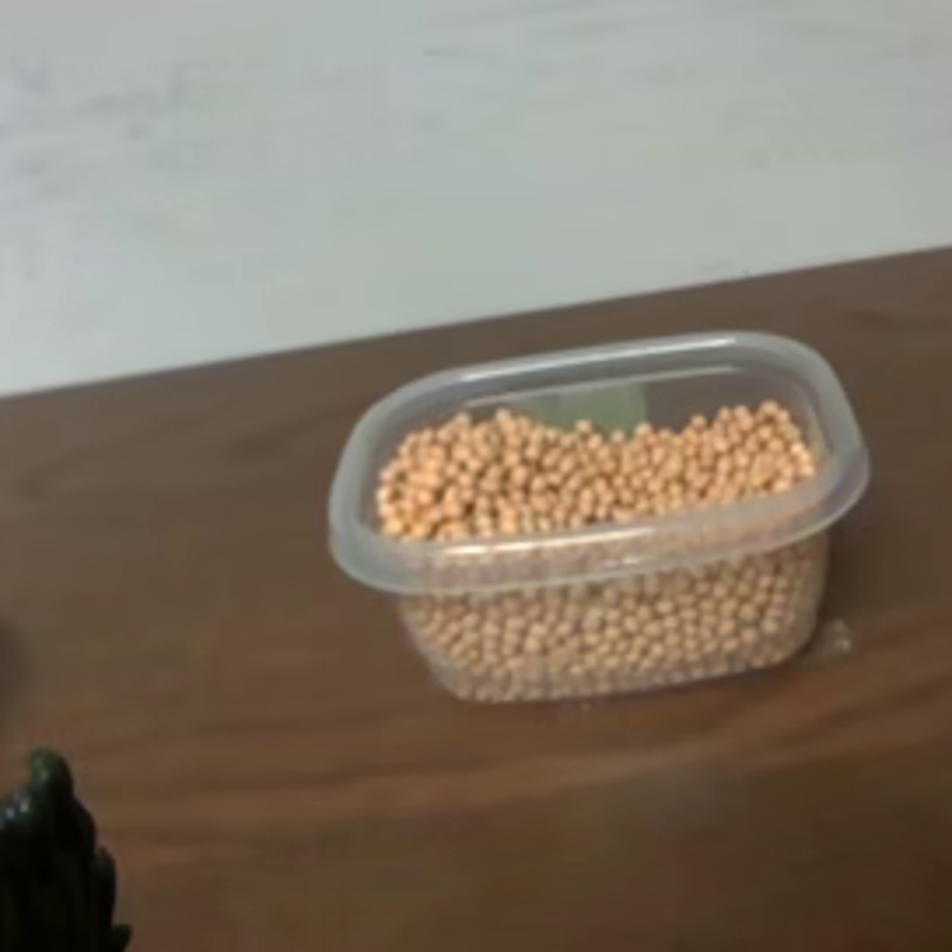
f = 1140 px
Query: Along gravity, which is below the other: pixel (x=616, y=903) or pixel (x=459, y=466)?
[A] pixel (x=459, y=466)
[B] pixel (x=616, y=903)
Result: B
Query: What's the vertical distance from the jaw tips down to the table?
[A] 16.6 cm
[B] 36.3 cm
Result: A
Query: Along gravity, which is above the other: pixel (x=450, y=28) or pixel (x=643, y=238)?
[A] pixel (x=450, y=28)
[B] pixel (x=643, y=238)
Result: A
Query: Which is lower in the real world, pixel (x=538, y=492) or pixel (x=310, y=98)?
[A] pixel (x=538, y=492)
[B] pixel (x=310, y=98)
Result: A
